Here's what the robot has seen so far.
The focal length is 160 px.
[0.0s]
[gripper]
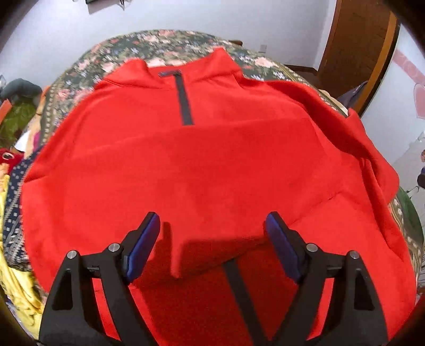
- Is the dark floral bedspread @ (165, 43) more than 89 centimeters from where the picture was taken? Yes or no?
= no
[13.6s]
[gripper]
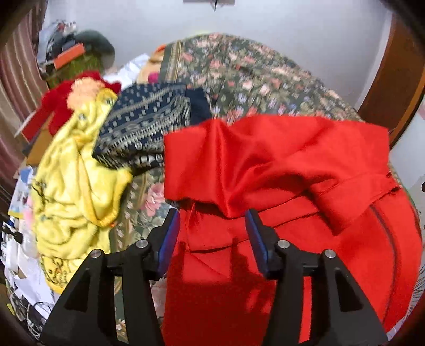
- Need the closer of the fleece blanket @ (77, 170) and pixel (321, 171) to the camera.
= pixel (321, 171)
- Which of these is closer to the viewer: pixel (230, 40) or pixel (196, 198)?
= pixel (196, 198)
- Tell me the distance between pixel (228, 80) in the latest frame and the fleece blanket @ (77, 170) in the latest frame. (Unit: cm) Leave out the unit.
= 42.1
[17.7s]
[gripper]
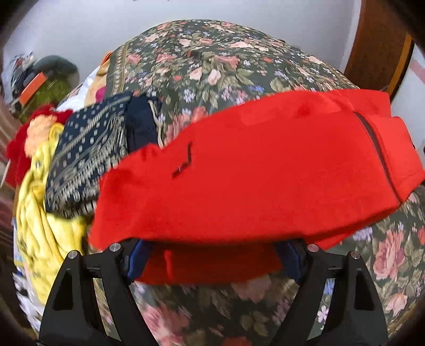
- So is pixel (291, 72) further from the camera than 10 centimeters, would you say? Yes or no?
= yes
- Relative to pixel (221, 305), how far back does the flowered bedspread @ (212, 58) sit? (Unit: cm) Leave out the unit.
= 13.5
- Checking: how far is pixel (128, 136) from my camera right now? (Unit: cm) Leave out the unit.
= 23.7
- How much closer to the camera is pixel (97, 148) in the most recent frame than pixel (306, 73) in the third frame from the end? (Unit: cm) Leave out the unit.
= 132.1
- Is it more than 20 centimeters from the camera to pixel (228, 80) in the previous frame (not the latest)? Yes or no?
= yes
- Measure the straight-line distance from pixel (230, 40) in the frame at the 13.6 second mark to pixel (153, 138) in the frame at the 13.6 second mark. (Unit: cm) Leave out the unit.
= 60.3
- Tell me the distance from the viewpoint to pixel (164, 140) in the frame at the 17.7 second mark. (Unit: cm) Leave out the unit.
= 26.0
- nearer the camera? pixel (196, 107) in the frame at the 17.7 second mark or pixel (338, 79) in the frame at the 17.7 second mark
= pixel (196, 107) in the frame at the 17.7 second mark
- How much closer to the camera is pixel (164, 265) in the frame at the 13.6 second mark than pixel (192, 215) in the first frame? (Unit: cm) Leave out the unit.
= 6.1
